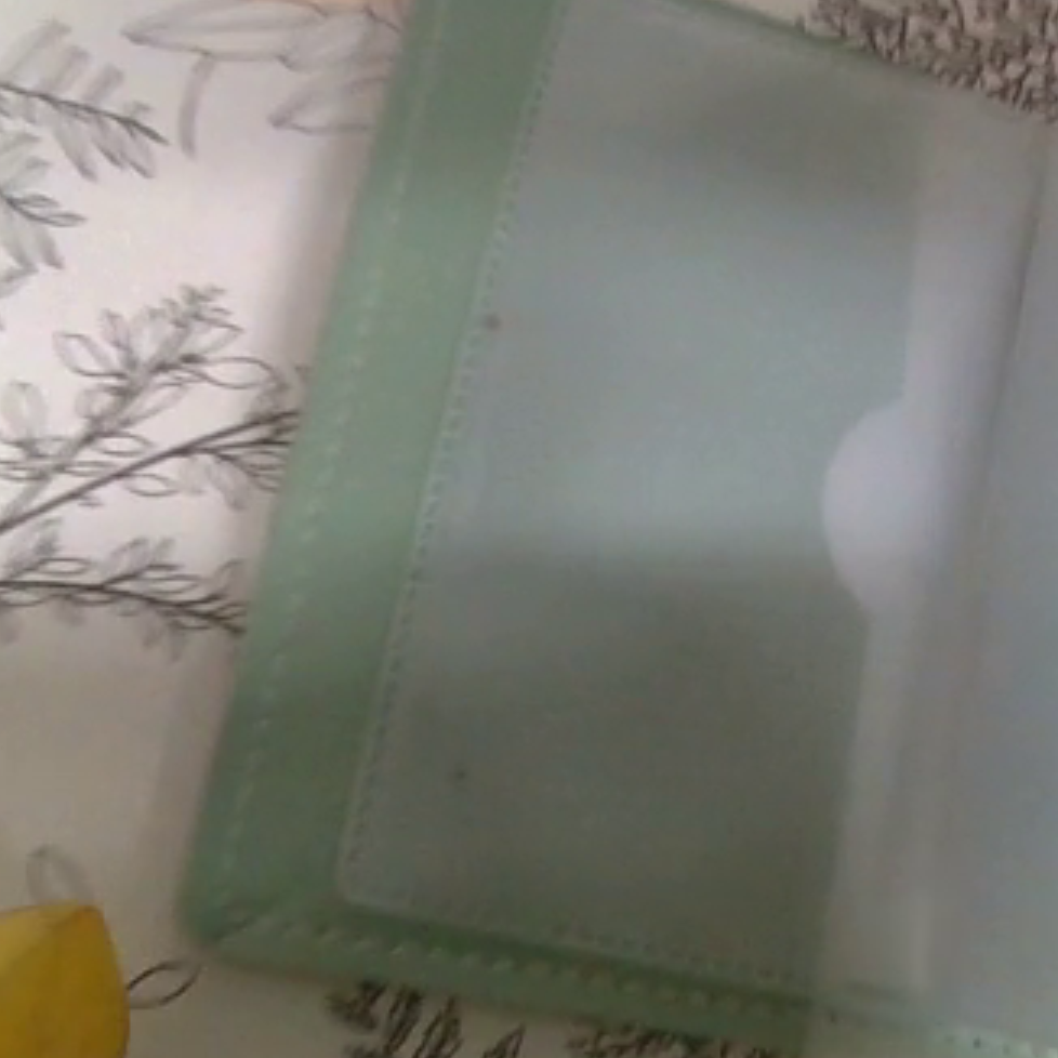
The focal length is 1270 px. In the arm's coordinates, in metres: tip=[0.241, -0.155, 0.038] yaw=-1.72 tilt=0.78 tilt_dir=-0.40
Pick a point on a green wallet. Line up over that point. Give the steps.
Green wallet: pixel (825, 572)
Where the gripper would land: (569, 941)
Offset right in the image ≈ 0.027 m
Offset up in the image ≈ 0.035 m
Image right, in the arm's axes = (cos(yaw), sin(yaw)) = (cos(-1.72), sin(-1.72)) = (-0.149, -0.989)
Image up, in the arm's axes = (-sin(yaw), cos(yaw)) = (0.989, -0.149)
Move = offset right * image right + offset up * image up = 0.027 * (-0.149, -0.989) + 0.035 * (0.989, -0.149) = (0.031, -0.032) m
New position = tip + move = (0.241, -0.155) + (0.031, -0.032) = (0.272, -0.187) m
Length of the move = sqrt(0.031^2 + (-0.032)^2) = 0.045 m
Lined up to begin with (within 0.02 m)? 0.045 >= 0.02, so no
